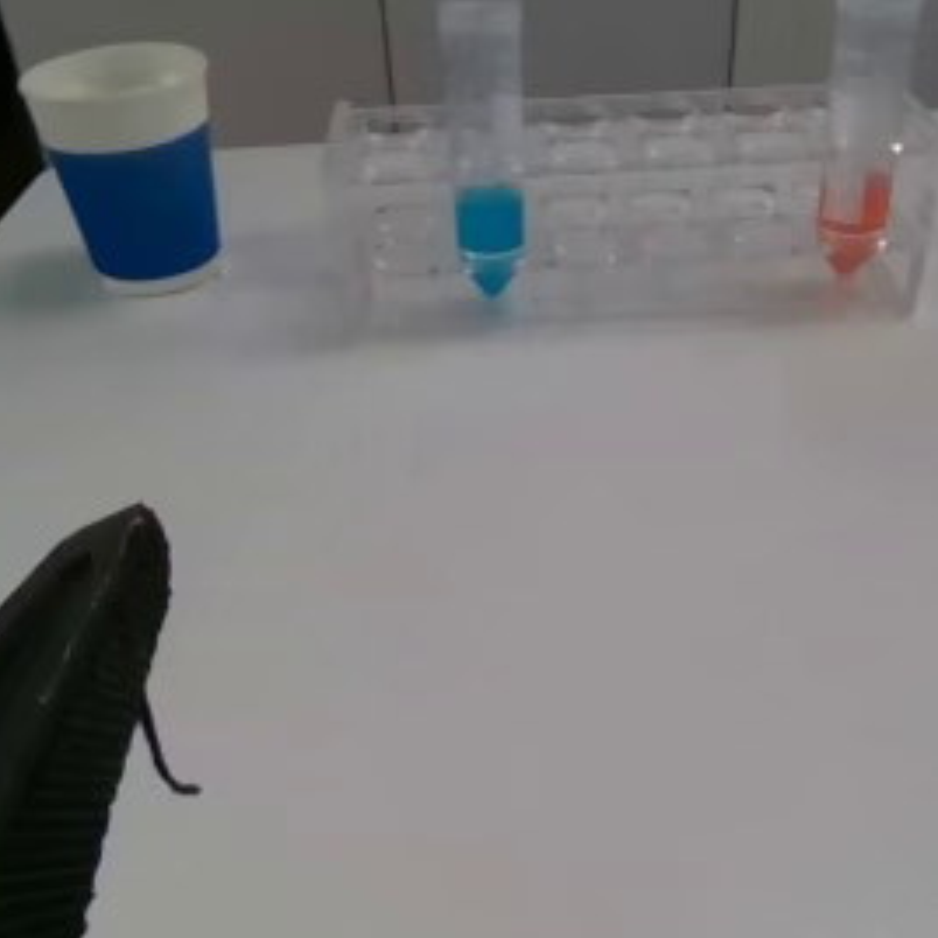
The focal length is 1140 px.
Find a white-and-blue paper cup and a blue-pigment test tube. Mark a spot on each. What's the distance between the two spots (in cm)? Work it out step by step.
White-and-blue paper cup: at (117, 99), depth ≈ 45.3 cm
Blue-pigment test tube: at (477, 15), depth ≈ 41.4 cm
Difference across the image ≈ 14.6 cm
Depth difference = 45.3 - 41.4 = 3.9 cm
Total distance = sqrt(difference across the image^2 + depth difference^2) = sqrt(14.6^2 + 3.9^2) = 15.1 cm
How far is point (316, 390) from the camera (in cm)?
44.3
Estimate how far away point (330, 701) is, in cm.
31.5
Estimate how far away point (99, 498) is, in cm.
39.5
